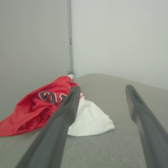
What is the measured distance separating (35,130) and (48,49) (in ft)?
1.782

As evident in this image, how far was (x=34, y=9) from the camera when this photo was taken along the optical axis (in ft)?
1.940

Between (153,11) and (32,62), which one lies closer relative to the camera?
(153,11)

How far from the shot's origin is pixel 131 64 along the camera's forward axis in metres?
0.667

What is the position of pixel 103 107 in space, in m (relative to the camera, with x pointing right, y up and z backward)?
(0.056, -0.070, -0.335)

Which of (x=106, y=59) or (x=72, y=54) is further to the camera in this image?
(x=72, y=54)

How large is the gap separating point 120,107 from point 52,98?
191mm

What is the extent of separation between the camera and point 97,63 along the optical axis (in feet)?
2.633

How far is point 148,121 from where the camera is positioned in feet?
0.206

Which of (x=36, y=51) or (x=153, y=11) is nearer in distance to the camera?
(x=153, y=11)

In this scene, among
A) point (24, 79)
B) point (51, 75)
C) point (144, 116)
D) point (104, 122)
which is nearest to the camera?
point (144, 116)

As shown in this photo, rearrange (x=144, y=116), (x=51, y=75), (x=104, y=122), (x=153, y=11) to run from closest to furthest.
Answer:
(x=144, y=116) < (x=104, y=122) < (x=153, y=11) < (x=51, y=75)

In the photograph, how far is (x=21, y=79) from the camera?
2.160ft

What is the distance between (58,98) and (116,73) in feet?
1.704

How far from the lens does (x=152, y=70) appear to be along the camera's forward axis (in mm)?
603

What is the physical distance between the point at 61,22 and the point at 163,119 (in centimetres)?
74.8

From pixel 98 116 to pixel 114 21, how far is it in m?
0.580

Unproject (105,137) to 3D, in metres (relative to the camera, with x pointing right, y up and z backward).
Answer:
(0.047, -0.119, -0.252)

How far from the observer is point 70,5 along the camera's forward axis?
73.8 centimetres

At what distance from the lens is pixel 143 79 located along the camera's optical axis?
656mm

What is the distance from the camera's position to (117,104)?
345mm

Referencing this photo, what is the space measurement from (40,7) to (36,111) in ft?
1.845

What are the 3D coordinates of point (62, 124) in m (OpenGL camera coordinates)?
(-0.013, -0.025, -0.074)
